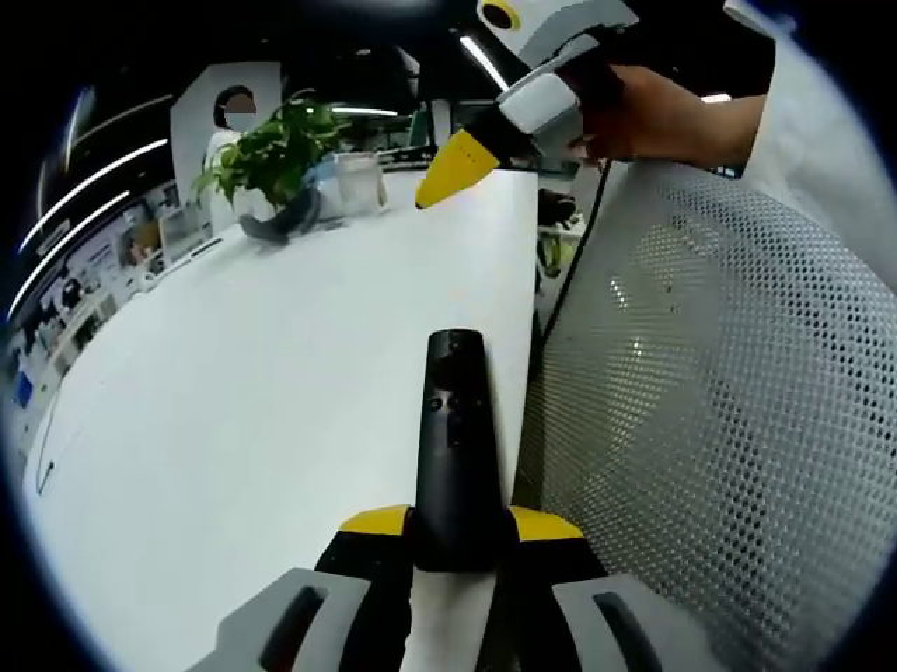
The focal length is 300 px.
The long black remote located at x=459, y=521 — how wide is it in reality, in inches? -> Around 1.3 in
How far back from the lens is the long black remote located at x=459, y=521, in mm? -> Around 99 mm
